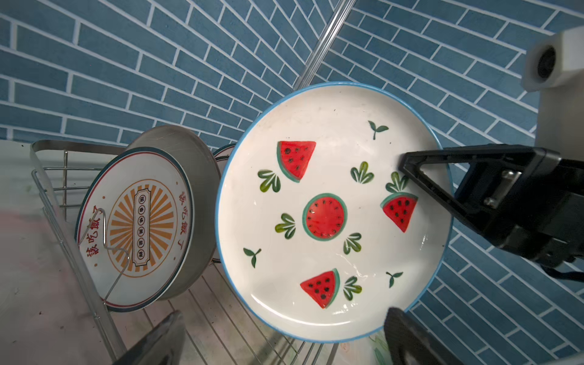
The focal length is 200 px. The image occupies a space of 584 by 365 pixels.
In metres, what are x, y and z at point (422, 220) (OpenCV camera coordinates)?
(0.122, 0.017, 0.179)

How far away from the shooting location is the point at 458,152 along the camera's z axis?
0.141m

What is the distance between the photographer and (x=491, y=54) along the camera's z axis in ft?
1.628

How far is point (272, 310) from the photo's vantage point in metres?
0.173

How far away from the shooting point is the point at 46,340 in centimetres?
20.8

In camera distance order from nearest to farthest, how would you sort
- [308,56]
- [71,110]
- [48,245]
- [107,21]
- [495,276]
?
[48,245] < [107,21] < [71,110] < [495,276] < [308,56]

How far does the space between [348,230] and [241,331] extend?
0.255 meters

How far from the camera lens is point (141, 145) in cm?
26.3

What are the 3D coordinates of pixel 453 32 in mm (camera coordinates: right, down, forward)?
(439, -406, 534)

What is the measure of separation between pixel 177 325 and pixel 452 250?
69.3cm

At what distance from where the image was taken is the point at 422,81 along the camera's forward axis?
1.885 feet

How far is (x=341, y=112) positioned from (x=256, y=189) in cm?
8.9

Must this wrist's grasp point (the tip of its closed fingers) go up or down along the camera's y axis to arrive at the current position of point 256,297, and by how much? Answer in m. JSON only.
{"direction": "down", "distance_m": 0.025}

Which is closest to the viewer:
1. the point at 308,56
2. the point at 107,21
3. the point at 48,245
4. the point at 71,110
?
the point at 48,245

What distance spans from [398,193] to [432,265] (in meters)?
0.063

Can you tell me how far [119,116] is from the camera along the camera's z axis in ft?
1.490

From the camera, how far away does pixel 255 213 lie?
0.169 meters

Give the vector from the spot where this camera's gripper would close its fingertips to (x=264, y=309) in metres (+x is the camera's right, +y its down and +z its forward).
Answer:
(-0.015, 0.034, 0.076)

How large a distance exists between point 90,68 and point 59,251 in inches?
12.37

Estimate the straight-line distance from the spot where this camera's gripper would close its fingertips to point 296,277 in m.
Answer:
0.088

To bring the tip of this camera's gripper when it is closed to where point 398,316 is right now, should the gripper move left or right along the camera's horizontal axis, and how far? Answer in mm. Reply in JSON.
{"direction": "right", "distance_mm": 48}

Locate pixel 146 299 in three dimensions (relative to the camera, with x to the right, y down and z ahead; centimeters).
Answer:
(-14.9, 10.1, 22.2)

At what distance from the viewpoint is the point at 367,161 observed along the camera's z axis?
17.7 centimetres

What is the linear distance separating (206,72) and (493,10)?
708mm

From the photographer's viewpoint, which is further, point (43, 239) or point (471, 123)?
point (471, 123)

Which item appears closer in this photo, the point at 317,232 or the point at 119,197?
the point at 317,232
